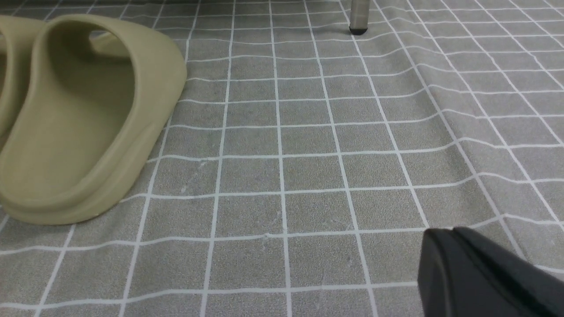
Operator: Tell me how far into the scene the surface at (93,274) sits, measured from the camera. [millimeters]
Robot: 243
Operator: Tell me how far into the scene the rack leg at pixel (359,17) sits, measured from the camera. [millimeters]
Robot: 463
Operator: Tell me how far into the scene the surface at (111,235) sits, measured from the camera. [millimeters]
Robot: 262
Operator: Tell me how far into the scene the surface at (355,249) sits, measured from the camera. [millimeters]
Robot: 252
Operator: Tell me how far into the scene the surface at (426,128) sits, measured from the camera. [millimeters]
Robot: 341
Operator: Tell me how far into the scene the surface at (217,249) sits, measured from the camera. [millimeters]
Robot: 253
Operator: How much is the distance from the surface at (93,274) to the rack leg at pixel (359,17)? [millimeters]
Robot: 381
